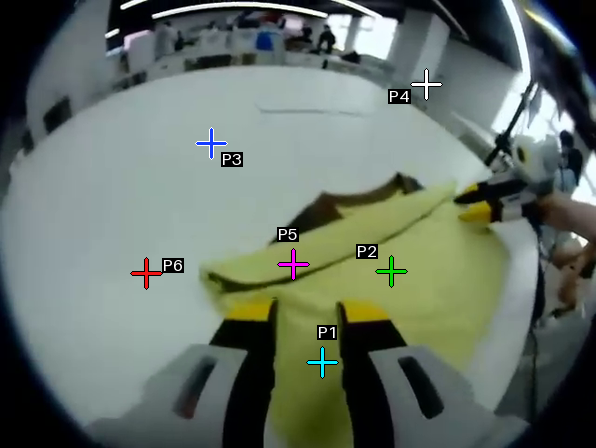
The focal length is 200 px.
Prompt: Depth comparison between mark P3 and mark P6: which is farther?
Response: mark P3

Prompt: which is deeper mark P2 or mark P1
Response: mark P2

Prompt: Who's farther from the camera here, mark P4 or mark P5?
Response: mark P4

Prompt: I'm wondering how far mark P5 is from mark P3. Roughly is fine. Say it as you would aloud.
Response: twenty centimetres

